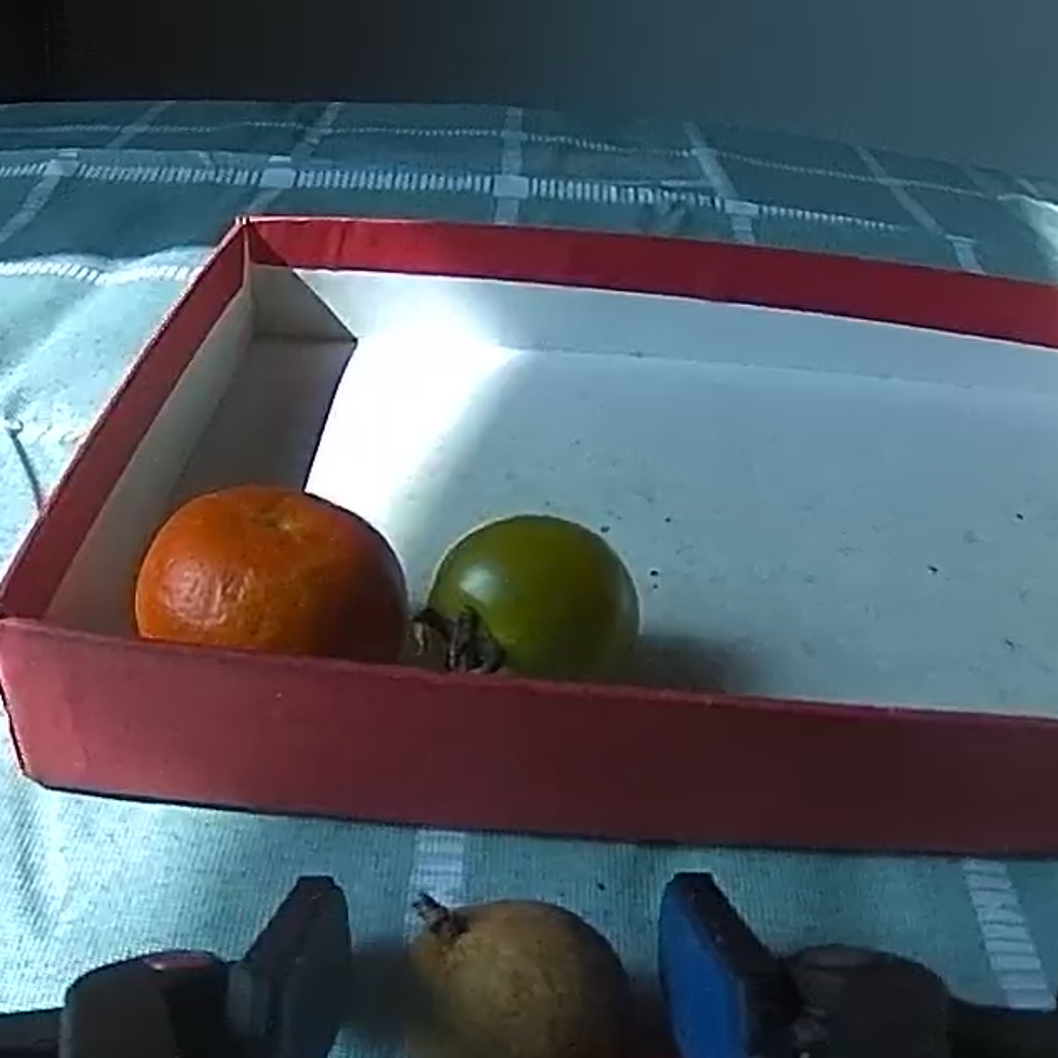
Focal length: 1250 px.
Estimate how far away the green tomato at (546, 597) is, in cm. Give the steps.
Actual size ≈ 3.4 cm
Endpoints: (429, 597), (636, 597)
Size in pixels = 636 − 429 = 207 px
Depth = focal length × actual size / size in pixels = 1250 × 3.4 / 207 = 20.5 cm
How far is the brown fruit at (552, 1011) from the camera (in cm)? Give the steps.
Actual size ≈ 2.4 cm
Endpoints: (420, 1006), (625, 1015)
Size in pixels = √((625 − 420)² + (1015 − 1006)²) = 205 px
Depth = focal length × actual size / size in pixels = 1250 × 2.4 / 205 = 14.6 cm
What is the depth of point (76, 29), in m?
1.18
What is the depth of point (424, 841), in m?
0.19
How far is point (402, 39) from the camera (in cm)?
112.1
